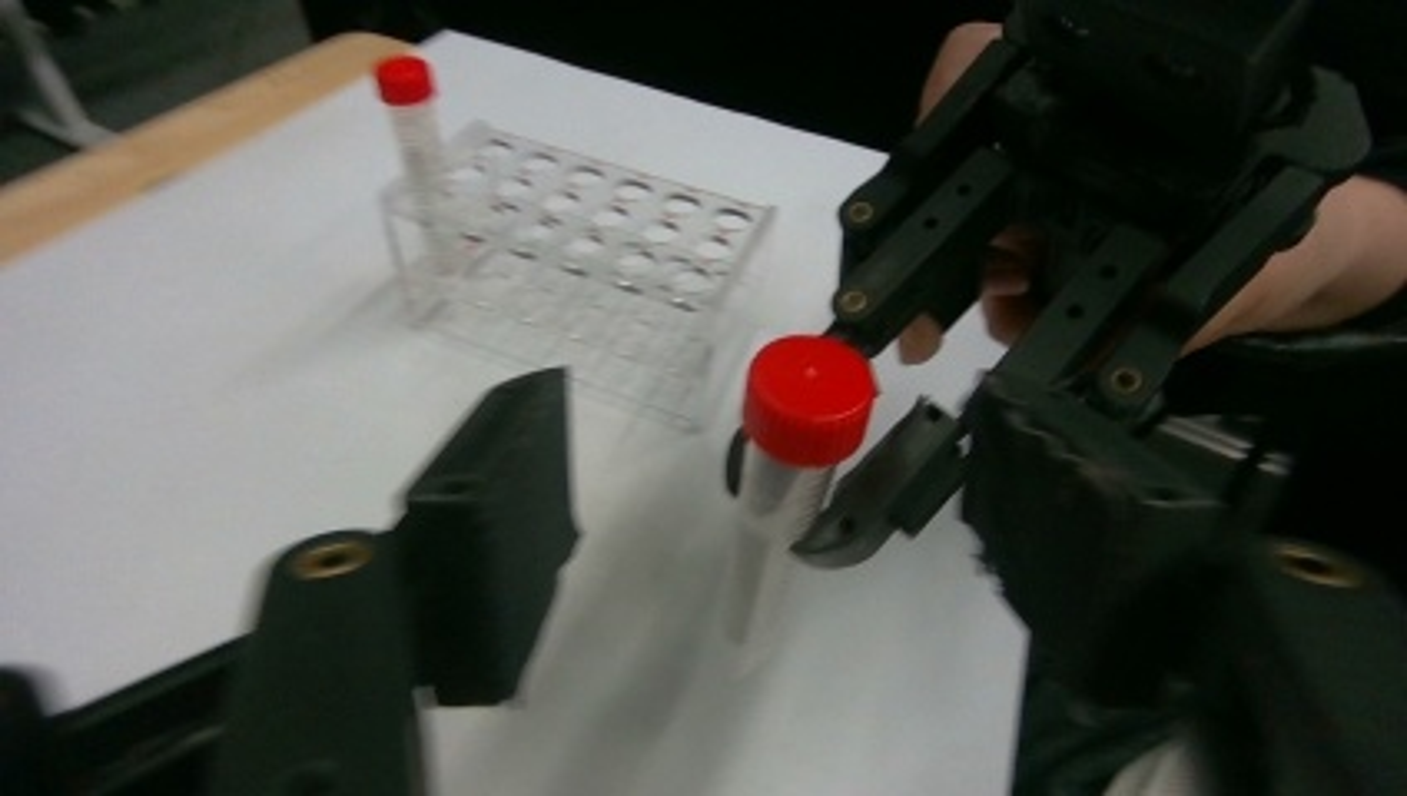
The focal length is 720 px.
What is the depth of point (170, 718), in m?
0.063
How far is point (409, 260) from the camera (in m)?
0.384
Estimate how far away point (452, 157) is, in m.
0.326
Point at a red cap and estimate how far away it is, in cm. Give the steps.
Location: (808, 402)
Edges: (744, 401), (871, 401)
Size in the image = 871 - 744 = 127 px
Actual size ≈ 2.0 cm
Distance = focal length · actual size / size in the image = 720 · 2.0 / 127 = 11.3 cm
